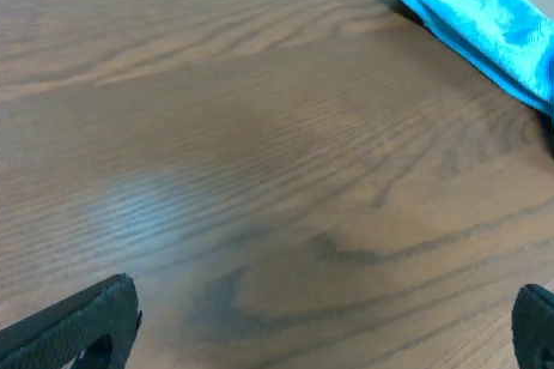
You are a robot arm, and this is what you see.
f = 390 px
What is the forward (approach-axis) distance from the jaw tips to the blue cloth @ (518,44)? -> 31.8 centimetres.
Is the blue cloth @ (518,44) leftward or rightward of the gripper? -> Right.
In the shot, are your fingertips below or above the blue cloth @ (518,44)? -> Below.
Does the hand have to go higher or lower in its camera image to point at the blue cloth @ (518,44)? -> Up.
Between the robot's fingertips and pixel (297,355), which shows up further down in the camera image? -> Pixel (297,355).
